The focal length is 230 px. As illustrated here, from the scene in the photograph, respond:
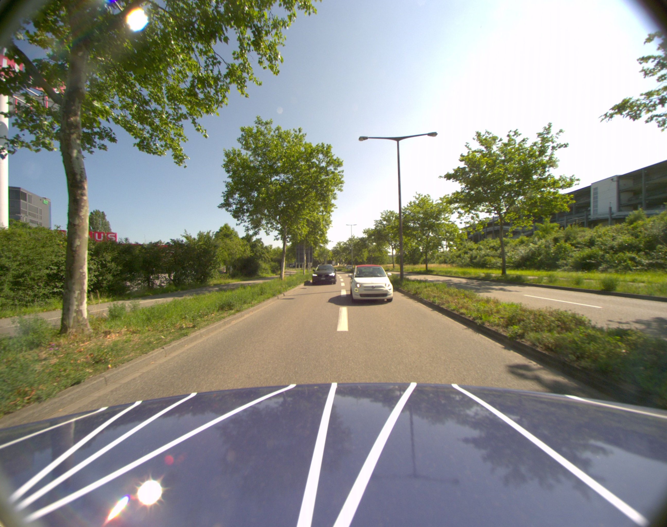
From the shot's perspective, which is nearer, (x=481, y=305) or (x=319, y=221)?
(x=481, y=305)

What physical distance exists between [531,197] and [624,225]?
22.8 m

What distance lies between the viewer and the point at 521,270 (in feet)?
94.7

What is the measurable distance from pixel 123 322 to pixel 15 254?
19.6 ft

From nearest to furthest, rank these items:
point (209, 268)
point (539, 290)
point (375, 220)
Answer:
1. point (539, 290)
2. point (209, 268)
3. point (375, 220)

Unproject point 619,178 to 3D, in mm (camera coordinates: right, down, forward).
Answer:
(67743, -20747, 55657)

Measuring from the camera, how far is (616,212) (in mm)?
50045

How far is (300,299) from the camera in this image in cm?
1152

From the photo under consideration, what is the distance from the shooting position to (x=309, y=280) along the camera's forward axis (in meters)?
22.4

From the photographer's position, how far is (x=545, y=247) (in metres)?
32.5

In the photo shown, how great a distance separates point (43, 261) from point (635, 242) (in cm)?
4046

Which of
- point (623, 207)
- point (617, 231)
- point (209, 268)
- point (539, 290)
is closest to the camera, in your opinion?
point (539, 290)

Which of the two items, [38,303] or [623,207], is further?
[623,207]

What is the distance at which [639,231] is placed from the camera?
79.4 ft

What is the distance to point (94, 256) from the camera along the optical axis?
39.5 feet

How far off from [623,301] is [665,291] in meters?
2.12

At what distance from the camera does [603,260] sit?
2226cm

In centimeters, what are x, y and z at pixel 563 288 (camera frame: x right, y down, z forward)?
(1155, 112, 1184)

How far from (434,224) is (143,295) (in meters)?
32.0

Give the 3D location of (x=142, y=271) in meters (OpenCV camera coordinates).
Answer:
(-11.82, 0.31, 14.37)

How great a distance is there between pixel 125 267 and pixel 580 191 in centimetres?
9932

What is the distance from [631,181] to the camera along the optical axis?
2184 inches

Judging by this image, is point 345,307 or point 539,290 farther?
point 539,290
